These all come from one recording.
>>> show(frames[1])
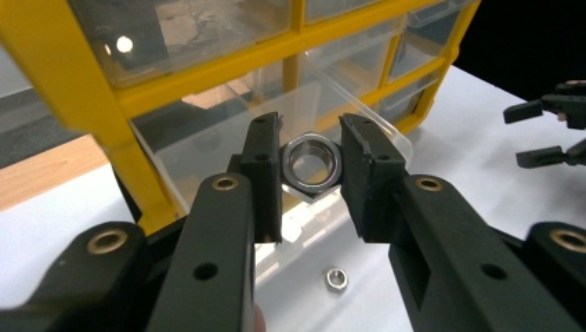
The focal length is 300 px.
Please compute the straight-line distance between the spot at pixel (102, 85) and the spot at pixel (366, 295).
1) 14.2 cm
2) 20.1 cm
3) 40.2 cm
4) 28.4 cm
4) 28.4 cm
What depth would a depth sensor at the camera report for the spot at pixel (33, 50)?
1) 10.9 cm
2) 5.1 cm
1) 10.9 cm
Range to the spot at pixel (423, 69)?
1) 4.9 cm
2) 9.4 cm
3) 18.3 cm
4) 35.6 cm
4) 35.6 cm
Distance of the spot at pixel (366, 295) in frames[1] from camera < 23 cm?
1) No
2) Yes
1) No
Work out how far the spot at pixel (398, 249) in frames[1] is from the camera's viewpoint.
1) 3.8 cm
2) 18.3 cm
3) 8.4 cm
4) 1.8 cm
3) 8.4 cm
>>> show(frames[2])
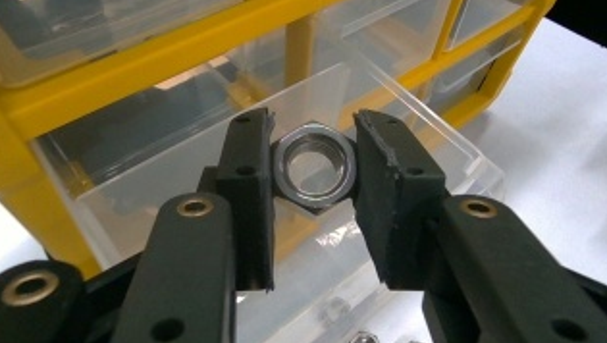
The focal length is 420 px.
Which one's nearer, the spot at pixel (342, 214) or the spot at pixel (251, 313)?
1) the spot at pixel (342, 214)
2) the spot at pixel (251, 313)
2) the spot at pixel (251, 313)
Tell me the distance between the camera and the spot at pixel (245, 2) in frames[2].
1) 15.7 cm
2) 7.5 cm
1) 15.7 cm
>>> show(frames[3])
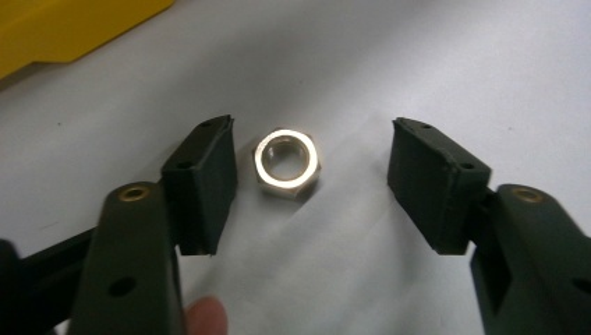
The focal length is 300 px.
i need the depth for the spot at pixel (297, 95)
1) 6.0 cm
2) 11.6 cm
2) 11.6 cm
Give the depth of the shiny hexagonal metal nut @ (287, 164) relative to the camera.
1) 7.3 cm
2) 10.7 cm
2) 10.7 cm
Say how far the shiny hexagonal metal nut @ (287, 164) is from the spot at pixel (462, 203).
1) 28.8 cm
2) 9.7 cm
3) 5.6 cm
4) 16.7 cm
3) 5.6 cm
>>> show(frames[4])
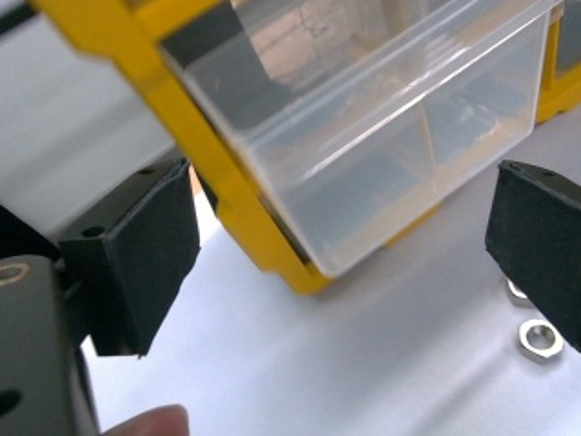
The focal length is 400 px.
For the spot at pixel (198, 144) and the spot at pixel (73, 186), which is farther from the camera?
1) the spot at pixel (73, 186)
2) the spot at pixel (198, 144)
1) the spot at pixel (73, 186)
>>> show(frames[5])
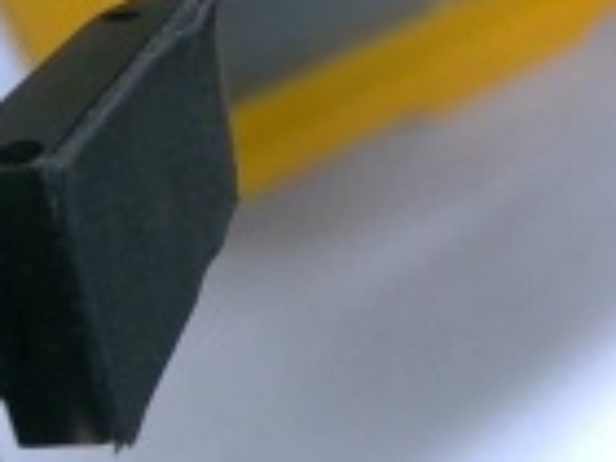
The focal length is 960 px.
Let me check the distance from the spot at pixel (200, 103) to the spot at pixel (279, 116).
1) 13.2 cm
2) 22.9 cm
1) 13.2 cm
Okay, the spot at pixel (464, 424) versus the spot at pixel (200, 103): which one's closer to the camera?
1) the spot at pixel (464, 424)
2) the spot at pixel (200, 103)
2) the spot at pixel (200, 103)
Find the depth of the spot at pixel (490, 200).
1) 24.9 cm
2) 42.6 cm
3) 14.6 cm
1) 24.9 cm
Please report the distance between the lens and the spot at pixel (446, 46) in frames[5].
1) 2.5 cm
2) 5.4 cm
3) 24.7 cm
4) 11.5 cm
3) 24.7 cm
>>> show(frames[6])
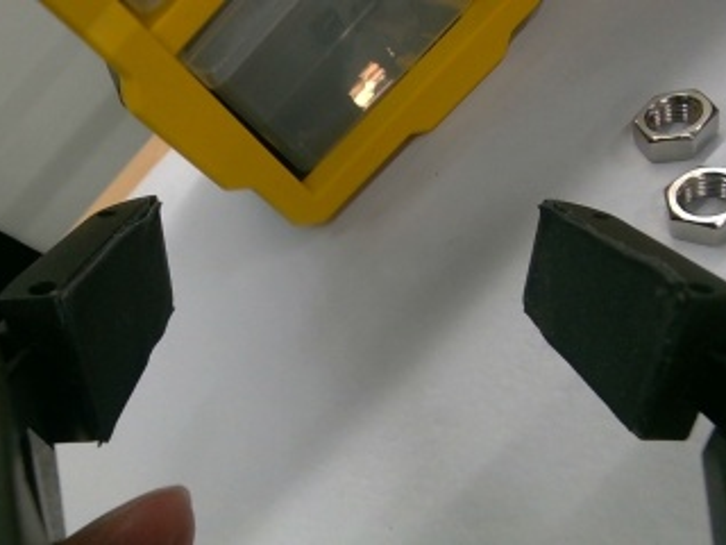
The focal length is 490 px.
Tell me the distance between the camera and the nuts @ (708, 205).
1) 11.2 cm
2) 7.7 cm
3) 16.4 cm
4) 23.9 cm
3) 16.4 cm
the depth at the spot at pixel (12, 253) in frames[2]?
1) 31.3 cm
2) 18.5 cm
1) 31.3 cm
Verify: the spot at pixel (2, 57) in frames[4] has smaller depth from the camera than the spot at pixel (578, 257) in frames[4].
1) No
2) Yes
1) No
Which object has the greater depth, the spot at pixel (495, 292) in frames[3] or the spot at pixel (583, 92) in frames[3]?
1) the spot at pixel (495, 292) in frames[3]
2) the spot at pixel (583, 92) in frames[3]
2) the spot at pixel (583, 92) in frames[3]
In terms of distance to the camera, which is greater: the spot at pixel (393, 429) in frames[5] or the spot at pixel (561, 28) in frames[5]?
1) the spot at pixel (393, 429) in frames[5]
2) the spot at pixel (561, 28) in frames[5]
2) the spot at pixel (561, 28) in frames[5]
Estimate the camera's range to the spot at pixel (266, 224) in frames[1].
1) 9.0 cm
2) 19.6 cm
1) 9.0 cm
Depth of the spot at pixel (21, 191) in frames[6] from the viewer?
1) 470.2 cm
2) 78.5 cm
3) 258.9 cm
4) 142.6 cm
4) 142.6 cm
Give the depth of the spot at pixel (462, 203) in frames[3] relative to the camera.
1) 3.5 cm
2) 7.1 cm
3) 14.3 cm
2) 7.1 cm
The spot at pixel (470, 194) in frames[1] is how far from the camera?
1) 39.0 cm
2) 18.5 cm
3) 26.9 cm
1) 39.0 cm
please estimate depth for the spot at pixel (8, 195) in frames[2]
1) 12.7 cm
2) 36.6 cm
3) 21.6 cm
1) 12.7 cm
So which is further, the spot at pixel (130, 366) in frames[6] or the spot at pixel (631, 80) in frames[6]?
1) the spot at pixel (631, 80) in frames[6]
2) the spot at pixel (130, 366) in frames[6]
1) the spot at pixel (631, 80) in frames[6]
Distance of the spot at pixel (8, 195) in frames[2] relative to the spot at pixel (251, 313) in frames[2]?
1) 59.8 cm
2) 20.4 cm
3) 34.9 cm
2) 20.4 cm
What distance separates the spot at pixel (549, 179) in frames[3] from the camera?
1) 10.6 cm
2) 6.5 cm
1) 10.6 cm
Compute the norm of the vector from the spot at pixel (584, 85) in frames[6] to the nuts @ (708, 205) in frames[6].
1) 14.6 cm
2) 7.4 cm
2) 7.4 cm
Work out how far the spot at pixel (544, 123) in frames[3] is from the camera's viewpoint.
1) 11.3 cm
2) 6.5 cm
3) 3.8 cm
1) 11.3 cm
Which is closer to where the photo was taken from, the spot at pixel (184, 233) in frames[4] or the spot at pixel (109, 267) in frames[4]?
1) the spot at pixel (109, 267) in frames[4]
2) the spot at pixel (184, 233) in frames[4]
1) the spot at pixel (109, 267) in frames[4]
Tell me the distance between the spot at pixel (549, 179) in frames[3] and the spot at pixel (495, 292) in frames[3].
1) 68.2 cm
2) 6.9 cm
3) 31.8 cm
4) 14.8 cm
2) 6.9 cm
